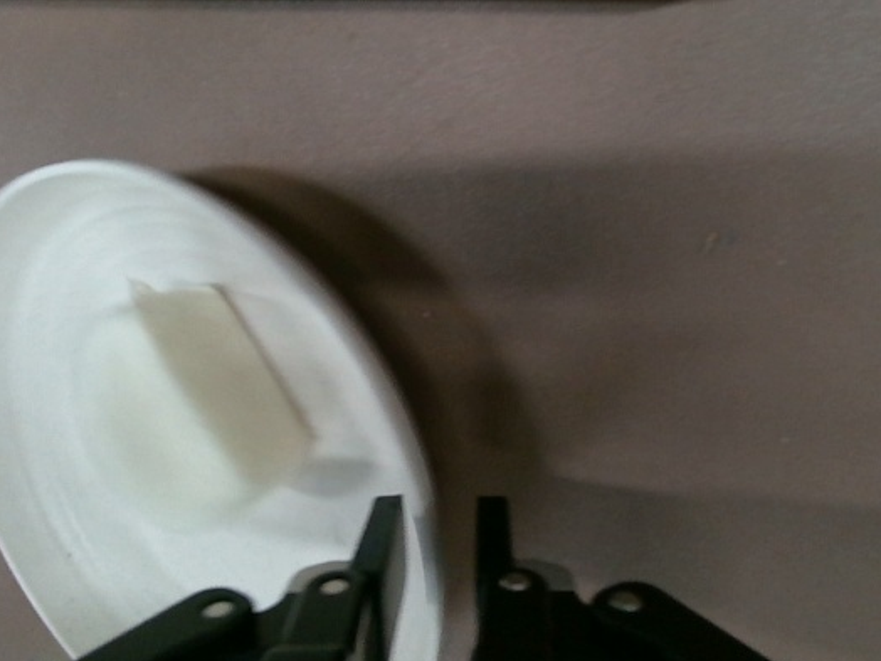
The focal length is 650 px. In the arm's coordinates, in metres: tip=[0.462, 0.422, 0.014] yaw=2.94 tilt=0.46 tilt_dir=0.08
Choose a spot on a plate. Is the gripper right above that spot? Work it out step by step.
Plate: pixel (41, 394)
Where the gripper would land: (438, 533)
Offset right in the picture ≈ -0.161 m
Offset up in the picture ≈ 0.011 m
Picture right, in the arm's axes = (cos(yaw), sin(yaw)) = (cos(2.94), sin(2.94)) = (-0.980, 0.200)
Picture up, in the arm's axes = (-sin(yaw), cos(yaw)) = (-0.200, -0.980)
Move = offset right × picture right + offset up × picture up = -0.161 × (-0.980, 0.200) + 0.011 × (-0.200, -0.980) = (0.156, -0.043) m
Goal = tip + move = (0.462, 0.422) + (0.156, -0.043) = (0.618, 0.379) m
Distance to move = √(0.156² + (-0.043)²) = 0.162 m
Lined up (within 0.02 m)? 0.162 ≥ 0.02, so no
